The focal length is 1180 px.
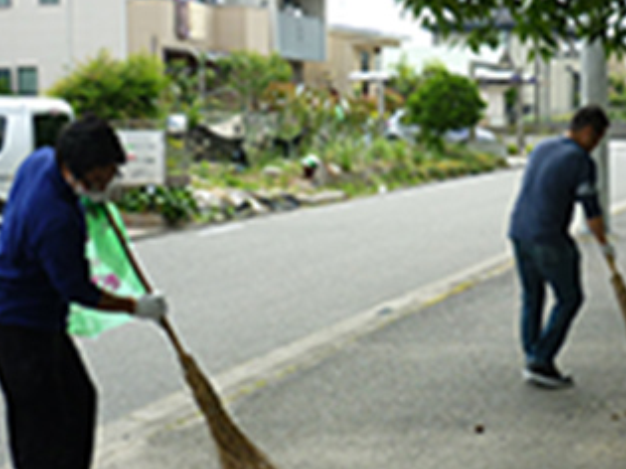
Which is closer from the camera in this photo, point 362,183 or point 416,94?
point 362,183

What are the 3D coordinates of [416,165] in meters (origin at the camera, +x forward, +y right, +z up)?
(29.67, 2.60, 1.73)

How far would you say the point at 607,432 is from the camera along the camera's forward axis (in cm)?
595

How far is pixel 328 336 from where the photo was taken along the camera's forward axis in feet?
29.3

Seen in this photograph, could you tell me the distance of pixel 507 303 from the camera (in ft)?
33.1

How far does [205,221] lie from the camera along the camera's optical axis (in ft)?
60.2

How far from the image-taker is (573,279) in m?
6.88

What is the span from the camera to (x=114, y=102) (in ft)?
88.4

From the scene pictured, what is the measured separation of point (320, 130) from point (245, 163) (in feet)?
9.19

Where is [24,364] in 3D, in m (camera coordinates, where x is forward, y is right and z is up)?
(4.61, -1.07, -0.49)

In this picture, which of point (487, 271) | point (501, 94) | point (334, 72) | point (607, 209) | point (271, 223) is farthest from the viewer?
point (501, 94)

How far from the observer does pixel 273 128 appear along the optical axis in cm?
2691

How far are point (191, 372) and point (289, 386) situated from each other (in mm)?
2502

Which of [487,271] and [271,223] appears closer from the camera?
[487,271]

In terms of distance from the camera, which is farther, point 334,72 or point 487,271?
point 334,72

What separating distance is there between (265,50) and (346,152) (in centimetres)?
1532

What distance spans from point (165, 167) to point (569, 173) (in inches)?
474

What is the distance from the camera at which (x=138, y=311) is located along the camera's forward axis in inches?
181

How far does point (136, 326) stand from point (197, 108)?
55.9 ft

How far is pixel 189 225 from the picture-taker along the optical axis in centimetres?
1802

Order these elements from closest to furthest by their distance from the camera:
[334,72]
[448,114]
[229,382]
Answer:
[229,382] < [448,114] < [334,72]

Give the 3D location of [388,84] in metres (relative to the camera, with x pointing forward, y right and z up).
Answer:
(53.74, 3.44, 6.83)

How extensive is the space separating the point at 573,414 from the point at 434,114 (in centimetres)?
2686
